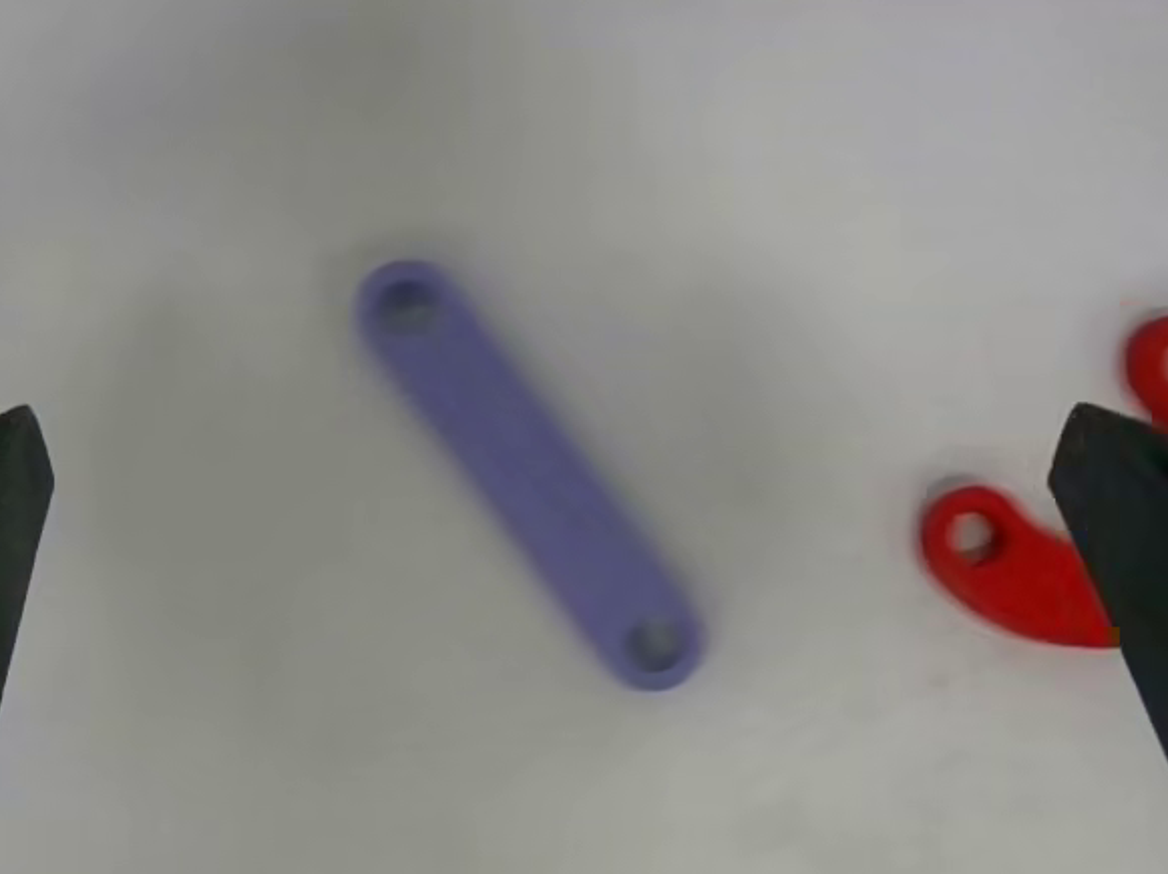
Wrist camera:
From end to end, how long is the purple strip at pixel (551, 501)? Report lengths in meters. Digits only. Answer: 0.089
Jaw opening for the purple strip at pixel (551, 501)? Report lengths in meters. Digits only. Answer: 0.017
